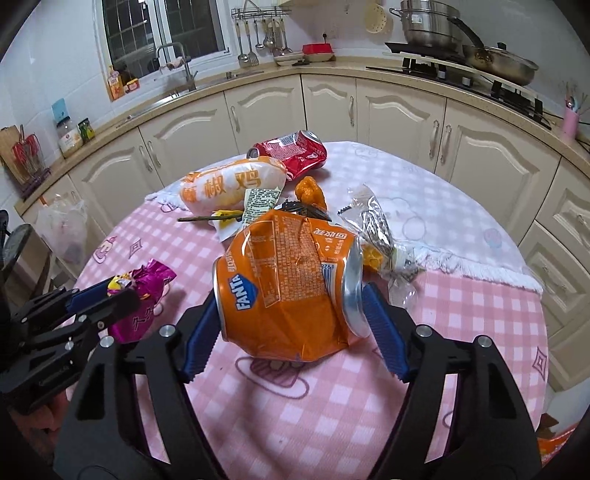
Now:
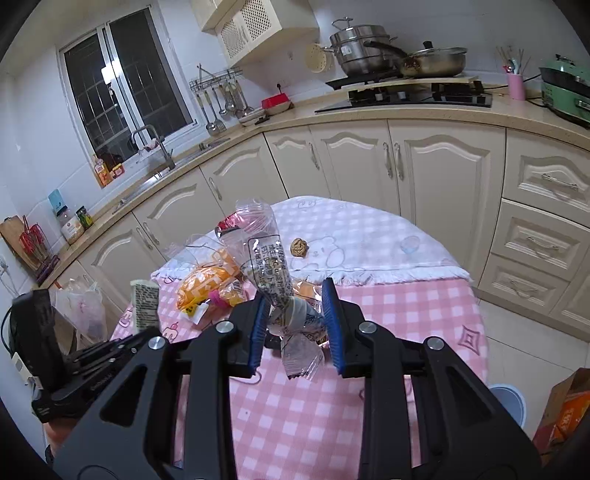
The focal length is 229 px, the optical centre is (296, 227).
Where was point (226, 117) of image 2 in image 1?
[261, 53]
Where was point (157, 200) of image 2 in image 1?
[168, 119]
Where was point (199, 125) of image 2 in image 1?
[230, 54]
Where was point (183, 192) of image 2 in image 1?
[200, 115]
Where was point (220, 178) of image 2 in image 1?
[243, 110]
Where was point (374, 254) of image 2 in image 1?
[459, 238]
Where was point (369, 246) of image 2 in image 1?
[452, 225]
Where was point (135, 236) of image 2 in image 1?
[136, 154]
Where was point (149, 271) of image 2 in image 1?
[143, 194]
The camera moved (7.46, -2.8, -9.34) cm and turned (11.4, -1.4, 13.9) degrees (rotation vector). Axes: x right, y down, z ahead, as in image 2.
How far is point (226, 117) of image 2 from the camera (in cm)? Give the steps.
Match in image 1: (261, 53)
Lens distortion: too large to triangulate
Depth ≈ 163.9 cm
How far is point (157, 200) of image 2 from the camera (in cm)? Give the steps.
Match in image 1: (168, 119)
Lens distortion: too large to triangulate
Depth ≈ 100.1 cm
